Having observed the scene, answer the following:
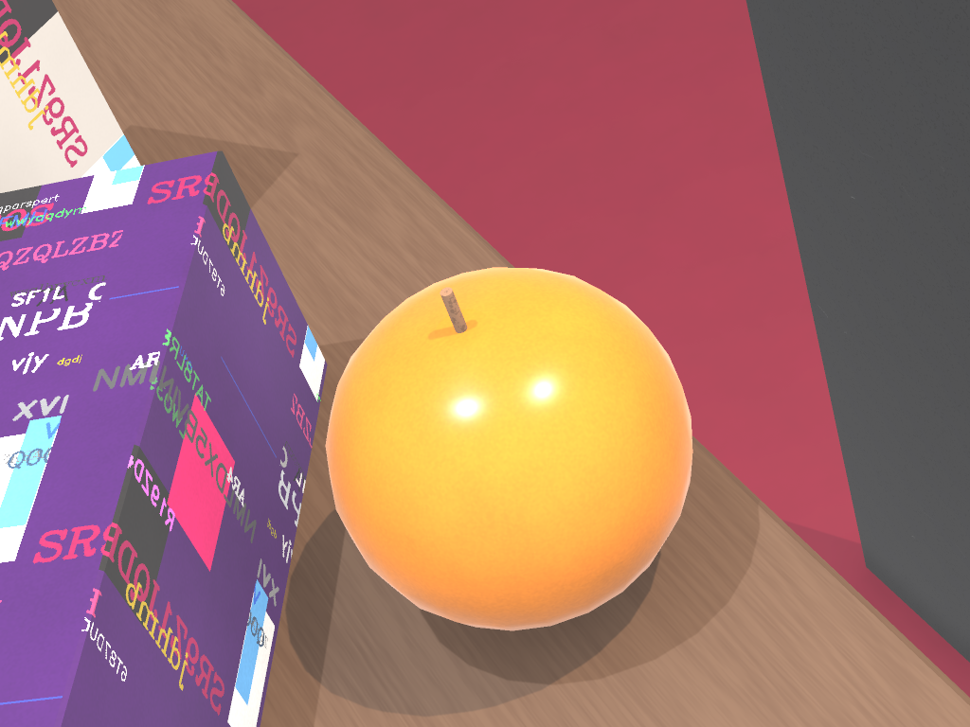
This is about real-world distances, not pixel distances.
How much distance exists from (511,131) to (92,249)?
138.5 cm

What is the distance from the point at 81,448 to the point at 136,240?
6.3 centimetres

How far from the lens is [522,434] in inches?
12.85

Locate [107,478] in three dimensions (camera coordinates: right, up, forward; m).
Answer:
(-0.073, -0.022, 0.333)

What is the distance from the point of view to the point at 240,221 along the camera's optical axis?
408 mm

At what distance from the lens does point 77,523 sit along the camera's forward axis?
327 millimetres

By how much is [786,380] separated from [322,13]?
86.5 cm

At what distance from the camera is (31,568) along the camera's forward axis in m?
0.32

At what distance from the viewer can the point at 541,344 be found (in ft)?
1.10

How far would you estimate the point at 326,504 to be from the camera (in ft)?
1.37

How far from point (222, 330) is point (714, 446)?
1022 mm

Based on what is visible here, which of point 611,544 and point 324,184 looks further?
point 324,184

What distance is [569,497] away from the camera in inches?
12.92

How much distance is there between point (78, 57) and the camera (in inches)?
18.21

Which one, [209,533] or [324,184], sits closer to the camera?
[209,533]

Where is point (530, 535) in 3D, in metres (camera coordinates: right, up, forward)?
(0.009, -0.033, 0.329)

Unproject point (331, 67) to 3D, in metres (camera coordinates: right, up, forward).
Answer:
(-0.172, 0.332, 1.934)

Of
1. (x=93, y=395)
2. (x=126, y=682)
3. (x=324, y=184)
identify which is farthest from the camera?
(x=324, y=184)

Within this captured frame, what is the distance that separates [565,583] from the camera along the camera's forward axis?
33.7cm

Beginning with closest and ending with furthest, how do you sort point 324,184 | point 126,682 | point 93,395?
point 126,682
point 93,395
point 324,184

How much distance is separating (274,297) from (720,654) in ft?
0.47

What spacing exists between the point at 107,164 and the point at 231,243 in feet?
0.31
